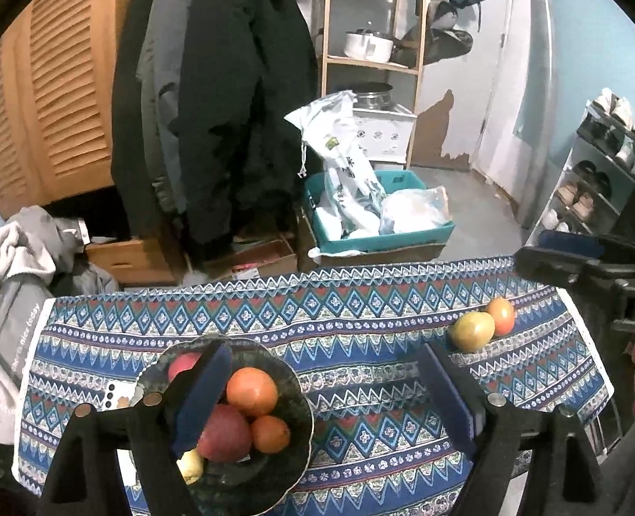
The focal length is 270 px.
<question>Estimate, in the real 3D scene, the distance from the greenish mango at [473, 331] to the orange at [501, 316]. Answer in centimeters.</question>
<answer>7.3</answer>
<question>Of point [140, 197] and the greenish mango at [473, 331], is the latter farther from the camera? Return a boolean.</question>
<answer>False</answer>
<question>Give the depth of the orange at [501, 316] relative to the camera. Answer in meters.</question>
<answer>0.370</answer>
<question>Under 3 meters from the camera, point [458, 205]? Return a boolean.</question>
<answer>True</answer>
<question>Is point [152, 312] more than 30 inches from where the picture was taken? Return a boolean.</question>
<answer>False</answer>
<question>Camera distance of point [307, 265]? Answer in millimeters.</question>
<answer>764</answer>
